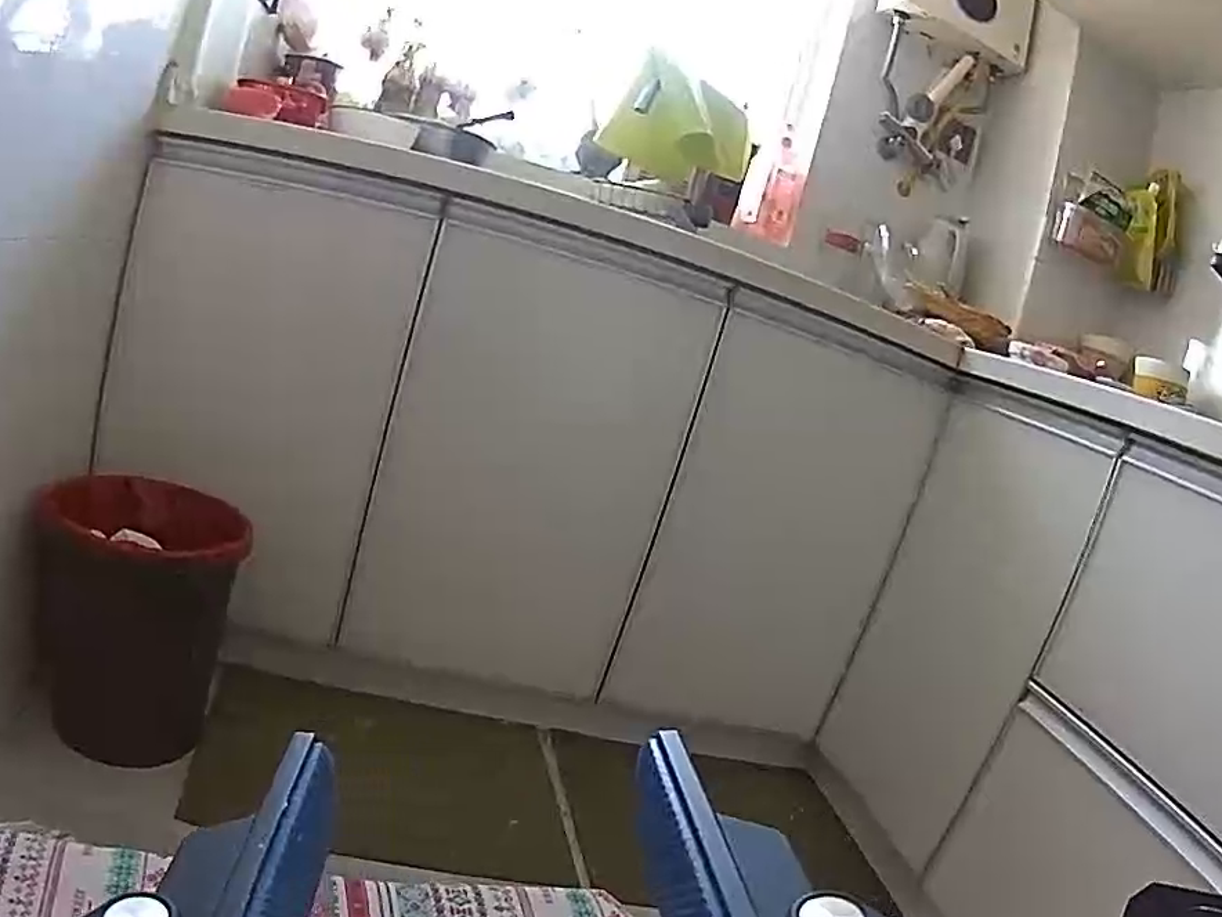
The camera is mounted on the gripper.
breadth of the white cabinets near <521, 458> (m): 0.387
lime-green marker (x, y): Not in this picture
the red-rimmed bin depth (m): 0.894
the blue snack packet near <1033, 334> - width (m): Not found
